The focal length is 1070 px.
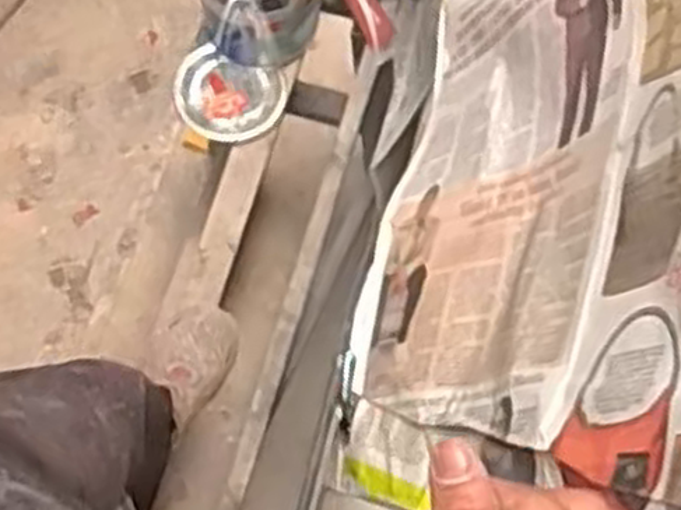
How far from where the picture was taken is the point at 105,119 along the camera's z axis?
86.35 inches

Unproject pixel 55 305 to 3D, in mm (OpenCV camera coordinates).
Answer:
(-574, 101, 2115)

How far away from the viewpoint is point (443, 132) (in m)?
0.995

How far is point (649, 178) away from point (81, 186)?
5.390ft

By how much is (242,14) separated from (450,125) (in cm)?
53.3

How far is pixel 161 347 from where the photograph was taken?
4.383 feet

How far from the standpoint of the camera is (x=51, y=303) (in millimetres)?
2119

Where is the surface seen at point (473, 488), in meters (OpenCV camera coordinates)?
(0.046, 0.082, 0.387)

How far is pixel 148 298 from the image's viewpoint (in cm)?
213.2

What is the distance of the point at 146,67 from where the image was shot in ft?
7.309

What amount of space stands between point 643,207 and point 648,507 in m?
0.203

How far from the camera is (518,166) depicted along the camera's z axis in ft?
2.858

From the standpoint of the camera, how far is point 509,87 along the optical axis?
91.4cm

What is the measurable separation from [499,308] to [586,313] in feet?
0.395

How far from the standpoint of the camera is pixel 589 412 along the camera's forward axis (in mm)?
630

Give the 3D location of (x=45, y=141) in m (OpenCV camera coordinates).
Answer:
(-0.614, -0.235, 2.174)

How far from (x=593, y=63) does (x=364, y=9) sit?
729 millimetres

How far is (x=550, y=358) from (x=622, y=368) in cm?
7.6
